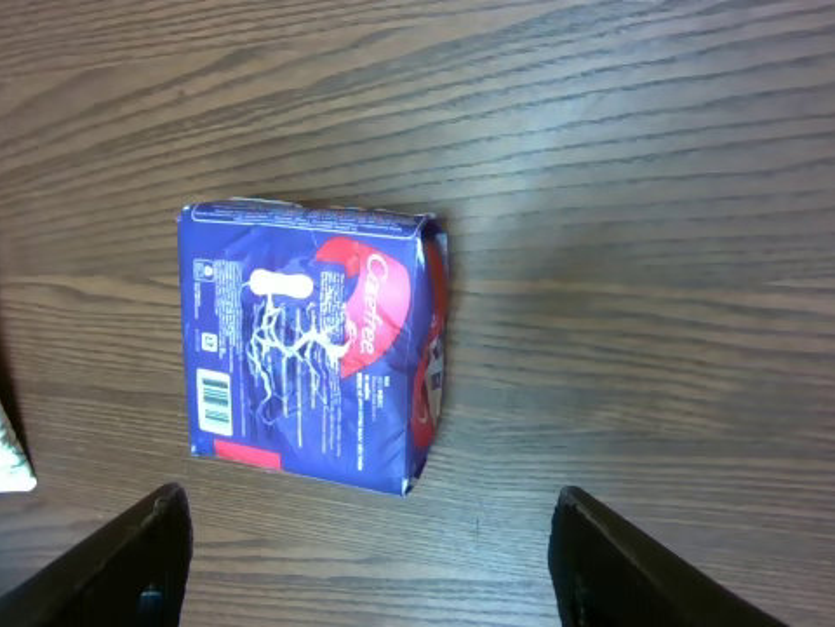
The side-to-side move that centers the gripper on the barcode seen at (216, 408) is 0.074 m to the left.
Projected onto the approach axis, the distance from the fingertips to the barcode seen at (216, 408) comes to 0.157 m.
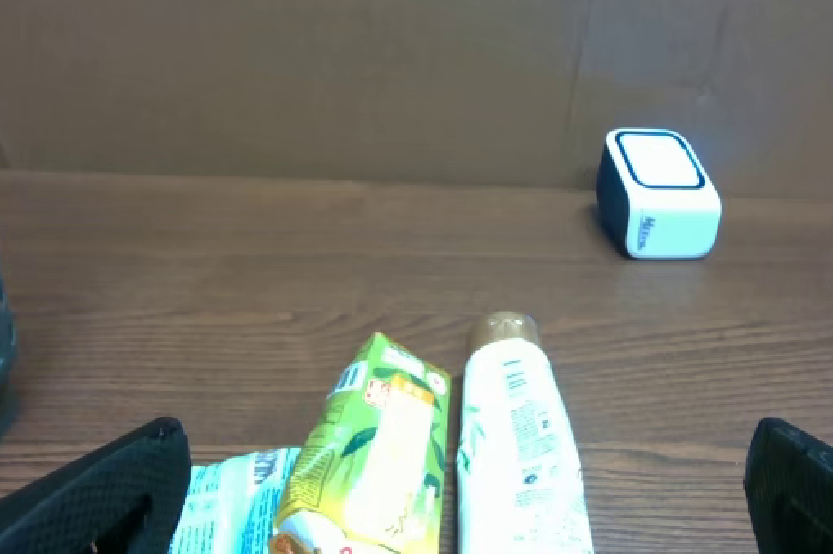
The side-to-side move that centers the gripper on the white tube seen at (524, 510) is 0.029 m to the right.
Projected onto the approach axis, the distance from the fingertips to the white tube comes to 0.086 m.
